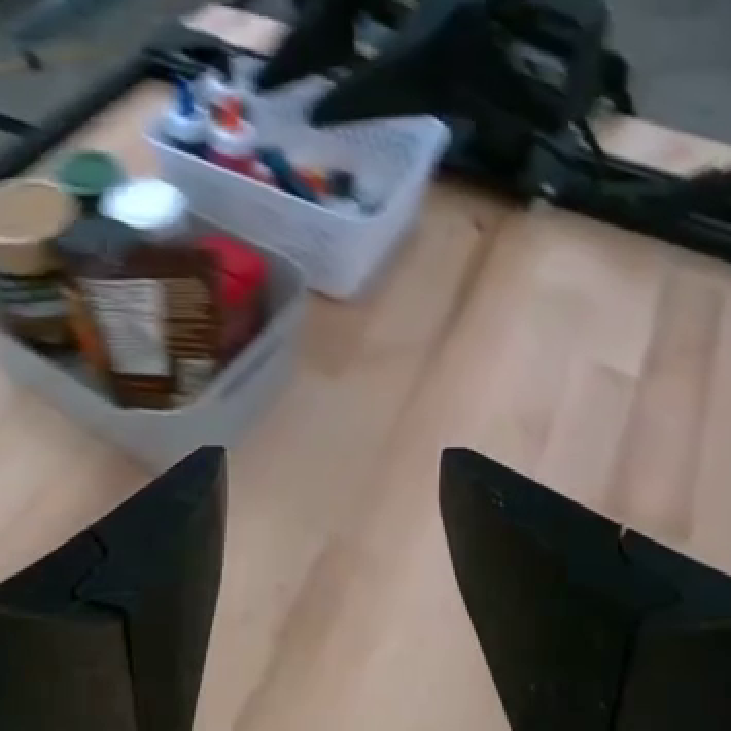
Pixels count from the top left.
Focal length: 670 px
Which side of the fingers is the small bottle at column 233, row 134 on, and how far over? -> Left: 4.2 centimeters
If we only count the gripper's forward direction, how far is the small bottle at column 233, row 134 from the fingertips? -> ~39.4 centimeters
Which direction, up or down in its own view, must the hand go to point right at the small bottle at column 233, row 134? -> Up
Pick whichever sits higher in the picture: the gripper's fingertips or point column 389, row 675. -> The gripper's fingertips
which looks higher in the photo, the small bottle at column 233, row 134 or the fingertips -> The small bottle at column 233, row 134
